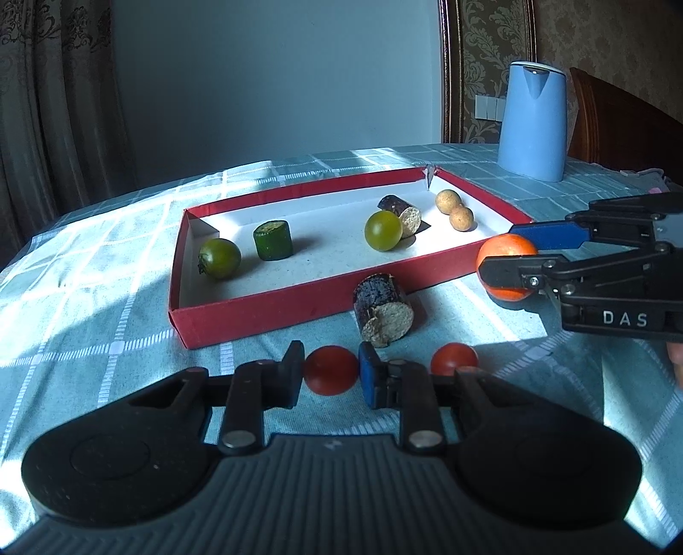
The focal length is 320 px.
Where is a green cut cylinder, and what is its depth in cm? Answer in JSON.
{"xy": [271, 235], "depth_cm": 26.5}
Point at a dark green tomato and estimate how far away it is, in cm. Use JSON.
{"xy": [383, 228], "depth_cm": 27.1}
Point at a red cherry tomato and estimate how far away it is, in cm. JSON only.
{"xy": [331, 369], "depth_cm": 13.6}
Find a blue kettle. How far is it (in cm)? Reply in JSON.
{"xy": [532, 149], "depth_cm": 48.9}
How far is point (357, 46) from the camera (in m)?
0.927
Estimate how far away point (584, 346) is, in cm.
16.1
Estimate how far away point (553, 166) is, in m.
0.489
